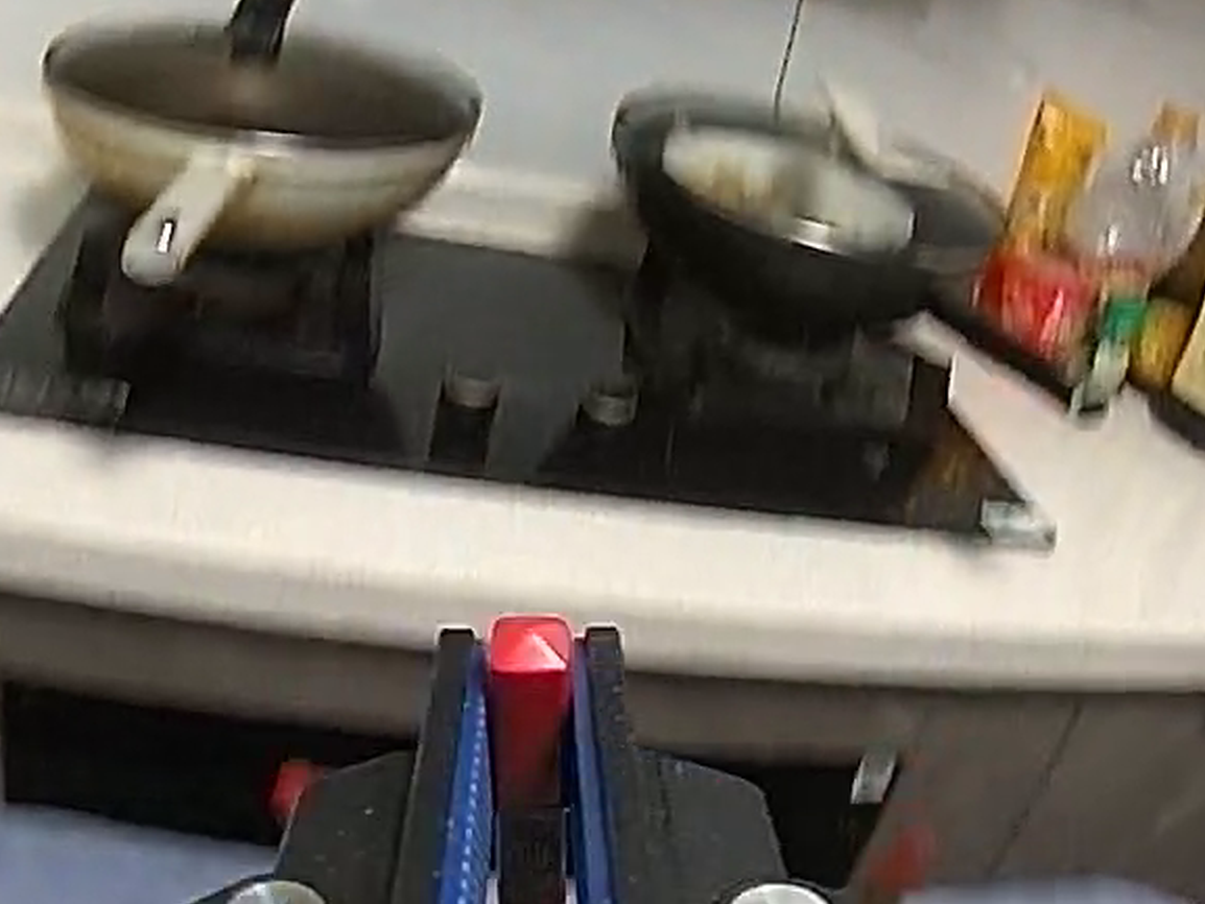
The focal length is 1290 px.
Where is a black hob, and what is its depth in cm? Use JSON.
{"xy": [379, 393], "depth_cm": 87.6}
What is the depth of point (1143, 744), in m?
0.83
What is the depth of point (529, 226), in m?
1.22
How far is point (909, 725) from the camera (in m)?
0.80
